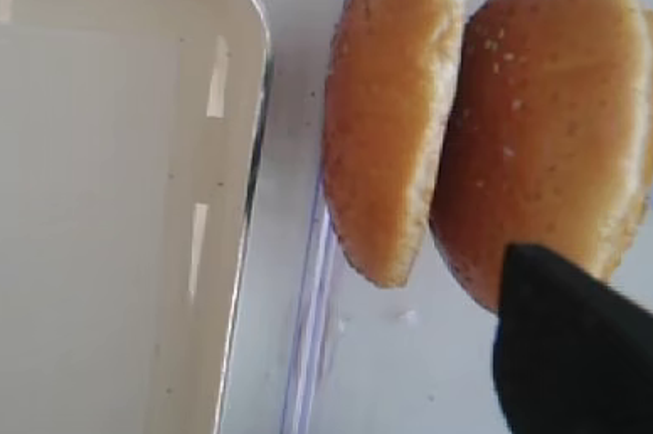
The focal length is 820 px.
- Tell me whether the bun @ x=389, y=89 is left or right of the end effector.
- right
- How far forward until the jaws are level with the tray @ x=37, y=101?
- approx. 6.2 in
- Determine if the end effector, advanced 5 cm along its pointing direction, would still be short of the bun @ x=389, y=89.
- yes
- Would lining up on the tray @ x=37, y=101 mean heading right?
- no
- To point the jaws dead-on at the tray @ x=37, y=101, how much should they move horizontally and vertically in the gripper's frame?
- 2.6 in to the left / 1.0 in down
